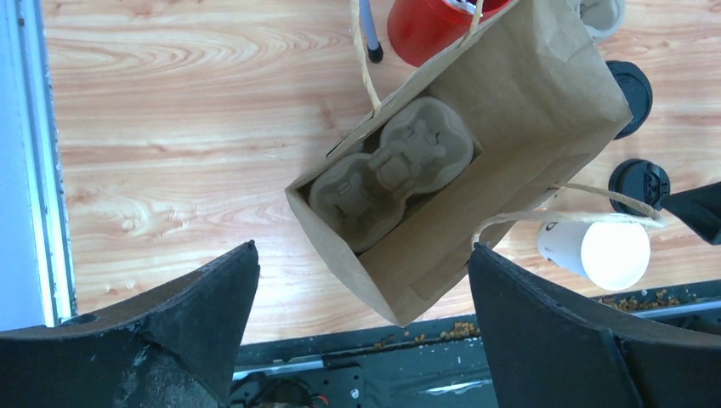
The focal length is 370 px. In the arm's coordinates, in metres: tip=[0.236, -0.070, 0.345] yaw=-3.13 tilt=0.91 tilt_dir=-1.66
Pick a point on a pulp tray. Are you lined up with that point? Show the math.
Pulp tray: pixel (391, 170)
Going straight down, the gripper lands at: (330, 223)
Offset right in the picture ≈ 0.073 m
Offset up in the picture ≈ 0.067 m
Picture right, in the arm's axes = (cos(yaw), sin(yaw)) = (cos(-3.13), sin(-3.13)) = (-1.000, -0.012)
Picture up, in the arm's axes = (-sin(yaw), cos(yaw)) = (0.012, -1.000)
Move = offset right × picture right + offset up × picture up = 0.073 × (-1.000, -0.012) + 0.067 × (0.012, -1.000) = (-0.072, -0.068) m
New position = tip + move = (0.236, -0.070) + (-0.072, -0.068) = (0.164, -0.138) m
Distance to move = √((-0.072)² + (-0.068)²) = 0.099 m
Lined up (within 0.02 m)? 0.099 ≥ 0.02, so no
